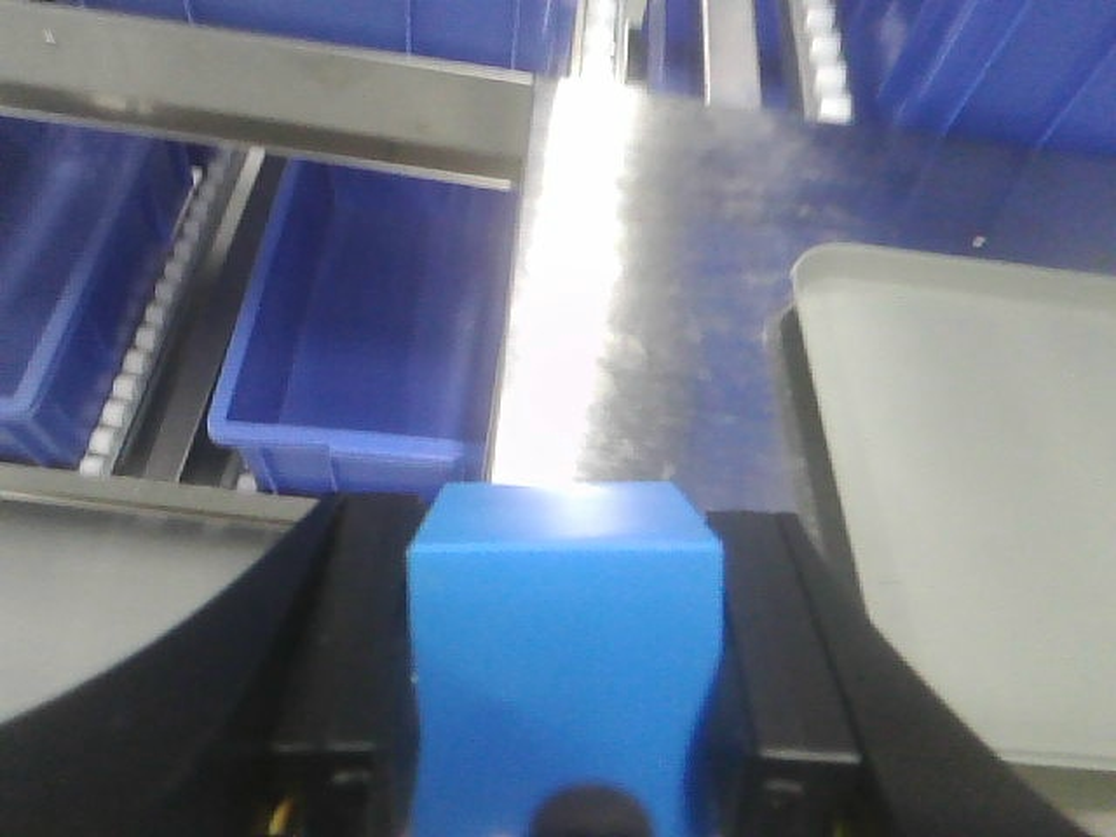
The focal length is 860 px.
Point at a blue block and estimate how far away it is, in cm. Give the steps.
Pixel: (567, 602)
Opposite edges: (414, 660), (719, 660)
Apparent size = 719 - 414 = 305 px
Physical size ≈ 3.2 cm
Distance from the camera = focal length × physical size / apparent size = 860 × 3.2 / 305 = 9.0 cm
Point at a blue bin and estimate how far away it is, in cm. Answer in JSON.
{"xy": [358, 375], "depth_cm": 99.4}
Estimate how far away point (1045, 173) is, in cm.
51.9
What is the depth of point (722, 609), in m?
0.096
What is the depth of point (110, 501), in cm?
95.8
